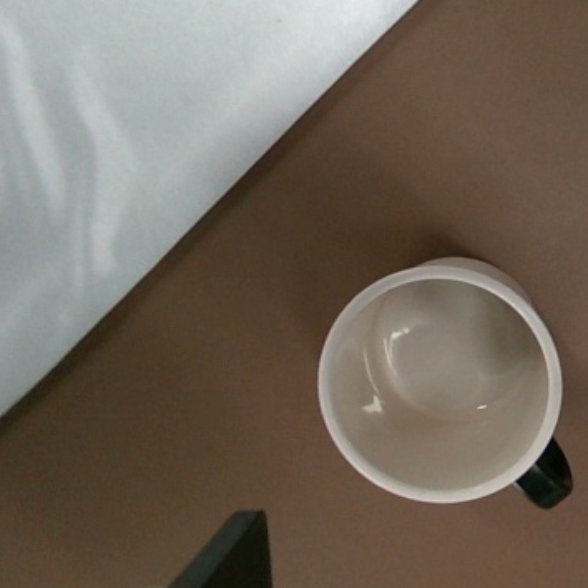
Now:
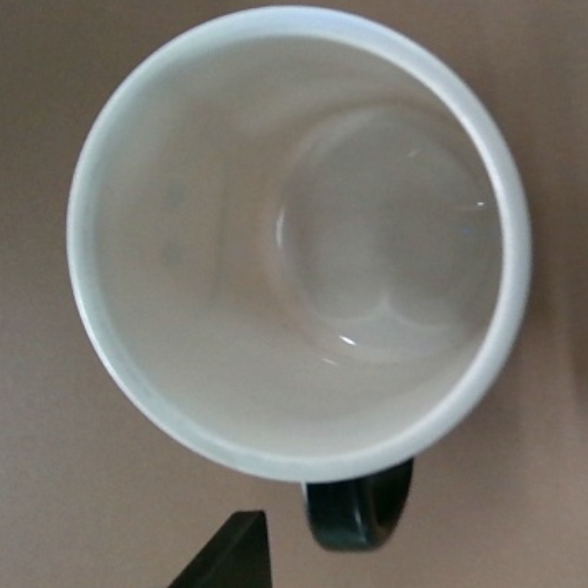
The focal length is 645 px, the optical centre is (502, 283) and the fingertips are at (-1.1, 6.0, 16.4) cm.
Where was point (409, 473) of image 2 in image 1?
[559, 448]
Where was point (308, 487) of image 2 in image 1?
[517, 482]
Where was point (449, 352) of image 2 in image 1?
[532, 375]
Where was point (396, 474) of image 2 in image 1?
[550, 452]
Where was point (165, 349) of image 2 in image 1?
[410, 469]
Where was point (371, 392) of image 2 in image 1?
[513, 422]
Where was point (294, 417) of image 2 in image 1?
[490, 457]
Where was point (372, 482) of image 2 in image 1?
[543, 462]
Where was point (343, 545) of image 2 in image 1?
[553, 499]
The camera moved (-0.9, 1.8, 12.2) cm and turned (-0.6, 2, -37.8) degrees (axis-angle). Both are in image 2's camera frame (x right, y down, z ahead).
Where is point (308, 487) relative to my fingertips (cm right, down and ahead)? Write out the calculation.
Match in image 1: (517, 482)
Lens distortion: small
Corrected for the turn = (517, 482) rotated by (0.6, -2, 37.8) degrees = (373, 436)
Shift in x = 373 - 308 = 65 px
Pixels from centre = 373 - 502 = -129 px
Depth = (focal length * move right - pixels from centre * move ahead) / shift = (645 * (-0.9) - (-129) * 12.2) / 65 = (-580.5 - (-1573.8)) / 65 = 993.3 / 65 = 15.3 cm
Right of the camera = (x - centre x) * depth / focal length = (308 - 502) * 15.3 / 645 = -4.6 cm
Down from the camera = (y - centre y) * depth / focal length = (487 - 283) * 15.3 / 645 = 4.8 cm
From the fingertips = (right, down, depth) - fingertips = (-4.6, 4.8, 15.3) - (-1.1, 6.0, 16.4) = (-3.5, -1.2, -1.1) cm
Between the fingers? maybe
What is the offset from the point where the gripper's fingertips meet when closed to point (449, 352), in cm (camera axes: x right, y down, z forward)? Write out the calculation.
Match in image 1: (532, 375)
Lens distortion: small
Corrected for the turn = (532, 375) rotated by (0.6, -2, 37.8) degrees = (451, 361)
Shift in y = 361 - 352 = 9 px, too small to triangulate
Depth ≈ 21.2 cm
Right of the camera = (x - centre x) * depth / focal length = (449 - 502) * 21.2 / 645 = -1.7 cm
Down from the camera = (y - centre y) * depth / focal length = (352 - 283) * 21.2 / 645 = 2.3 cm
From the fingertips = (right, down, depth) - fingertips = (-1.7, 2.3, 21.2) - (-1.1, 6.0, 16.4) = (-0.6, -3.7, 4.8) cm
Between the fingers? no
